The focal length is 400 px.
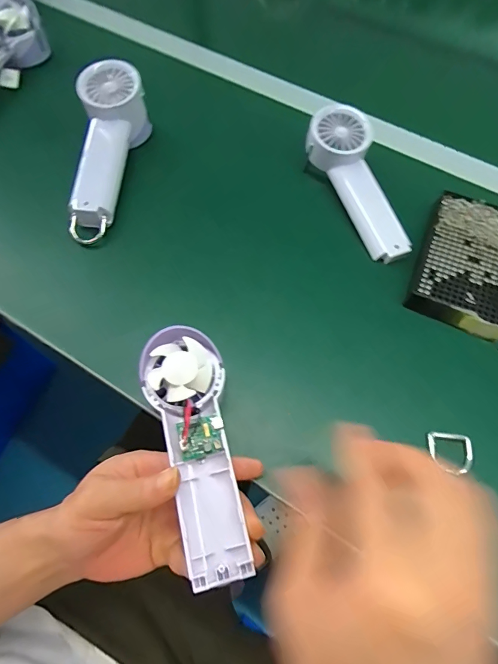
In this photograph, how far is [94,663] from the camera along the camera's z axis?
0.349 metres

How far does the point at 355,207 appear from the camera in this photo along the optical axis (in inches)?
16.06

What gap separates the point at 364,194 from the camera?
40.6 cm

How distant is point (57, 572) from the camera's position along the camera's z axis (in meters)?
0.301

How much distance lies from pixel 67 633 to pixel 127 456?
203 millimetres

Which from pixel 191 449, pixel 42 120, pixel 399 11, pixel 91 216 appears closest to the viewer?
pixel 191 449

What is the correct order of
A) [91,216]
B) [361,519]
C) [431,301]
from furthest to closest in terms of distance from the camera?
[91,216], [431,301], [361,519]

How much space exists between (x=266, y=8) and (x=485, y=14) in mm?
675

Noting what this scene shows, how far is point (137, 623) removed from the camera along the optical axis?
1.232 ft

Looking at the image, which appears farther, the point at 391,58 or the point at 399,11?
the point at 391,58

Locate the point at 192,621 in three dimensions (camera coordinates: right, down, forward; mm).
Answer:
(-55, 281, 386)

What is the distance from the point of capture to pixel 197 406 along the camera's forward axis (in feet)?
0.976

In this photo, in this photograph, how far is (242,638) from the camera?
0.384 meters

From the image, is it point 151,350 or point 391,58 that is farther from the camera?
point 391,58

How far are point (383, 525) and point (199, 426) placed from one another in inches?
5.85

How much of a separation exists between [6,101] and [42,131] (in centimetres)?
4.9

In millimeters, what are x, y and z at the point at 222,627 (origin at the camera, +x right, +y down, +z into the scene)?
(-25, 288, 388)

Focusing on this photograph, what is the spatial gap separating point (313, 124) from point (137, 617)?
51.6 centimetres

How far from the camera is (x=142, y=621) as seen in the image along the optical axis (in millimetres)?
377

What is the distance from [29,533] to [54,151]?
516 mm

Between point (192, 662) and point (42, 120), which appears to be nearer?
point (192, 662)

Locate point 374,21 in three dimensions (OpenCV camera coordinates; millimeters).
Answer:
(278, -689, 883)

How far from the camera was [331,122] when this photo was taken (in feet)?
1.354
